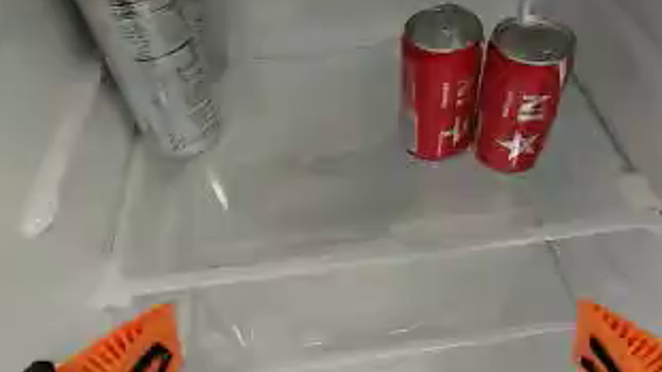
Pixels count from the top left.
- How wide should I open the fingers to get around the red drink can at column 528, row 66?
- approximately 5.1 cm
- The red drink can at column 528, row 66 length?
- approximately 10.7 cm
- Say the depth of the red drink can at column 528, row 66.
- approximately 32.4 cm
